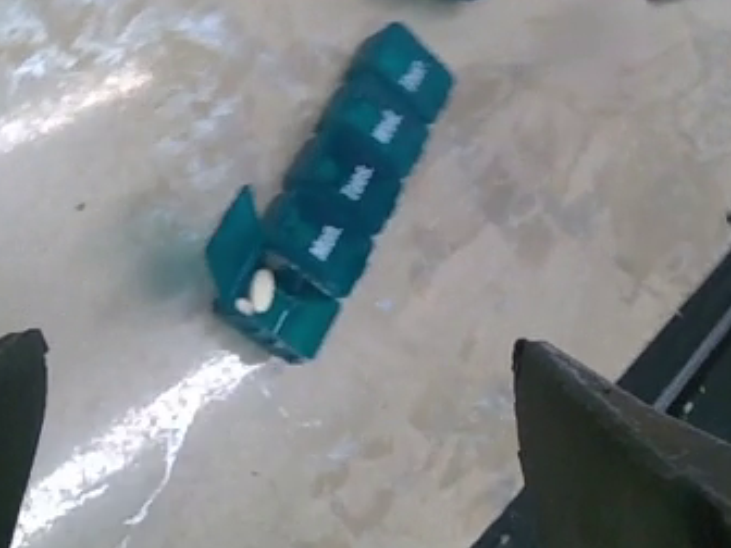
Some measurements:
> depth of the point at (436, 538) relative to the point at (101, 296), how much more
Report lengths in centimetres.
7.4cm
> What is the distance between the camera and the point at (77, 125), in centimetres?
28.4cm
> Do you think the point at (129, 533) or the point at (705, 231) is closer to the camera?
the point at (129, 533)
> What depth would a depth sensor at the camera report for the point at (288, 522), in centimetres?
31.7cm
> Report the depth value at the point at (118, 194). Report lengths in centimetres.
29.0cm
